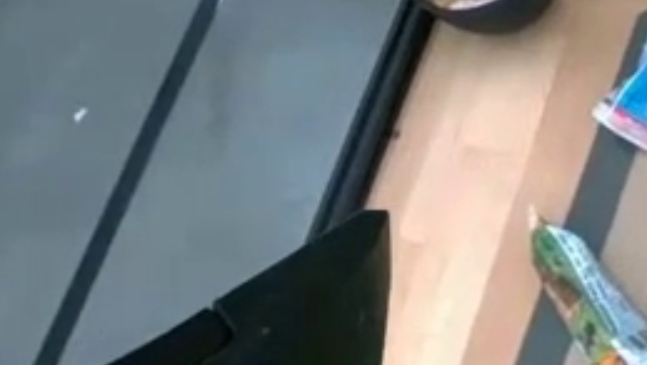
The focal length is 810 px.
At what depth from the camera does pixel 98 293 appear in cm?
202.8

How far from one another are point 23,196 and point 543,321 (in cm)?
210.4

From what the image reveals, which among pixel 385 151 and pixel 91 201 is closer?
pixel 385 151

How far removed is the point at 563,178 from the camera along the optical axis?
1.507ft

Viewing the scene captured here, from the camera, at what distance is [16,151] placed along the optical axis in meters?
2.443

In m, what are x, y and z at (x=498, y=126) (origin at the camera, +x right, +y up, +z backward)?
(0.110, 0.035, -0.498)

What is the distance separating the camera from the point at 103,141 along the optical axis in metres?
2.236

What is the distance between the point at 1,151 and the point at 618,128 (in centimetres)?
230.9

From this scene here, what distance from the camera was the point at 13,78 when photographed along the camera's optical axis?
2.600 metres

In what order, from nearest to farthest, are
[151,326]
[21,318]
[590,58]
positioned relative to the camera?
[590,58] → [151,326] → [21,318]

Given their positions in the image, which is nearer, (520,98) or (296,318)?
(296,318)

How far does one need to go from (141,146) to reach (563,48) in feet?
5.779

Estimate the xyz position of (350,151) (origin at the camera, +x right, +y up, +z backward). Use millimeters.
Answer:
(20, 21, -536)

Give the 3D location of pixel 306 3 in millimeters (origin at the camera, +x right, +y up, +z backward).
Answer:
(-38, 441, -2000)

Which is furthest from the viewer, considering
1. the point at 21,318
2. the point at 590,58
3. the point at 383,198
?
the point at 21,318

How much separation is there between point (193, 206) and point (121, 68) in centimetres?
57.3

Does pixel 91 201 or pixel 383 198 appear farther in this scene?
pixel 91 201

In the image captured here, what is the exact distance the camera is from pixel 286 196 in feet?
5.904

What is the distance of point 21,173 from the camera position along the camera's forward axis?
2.385 metres

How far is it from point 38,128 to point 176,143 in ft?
1.833

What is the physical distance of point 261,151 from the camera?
6.214 ft

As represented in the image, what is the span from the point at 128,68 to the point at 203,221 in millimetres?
605

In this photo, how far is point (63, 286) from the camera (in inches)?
82.88
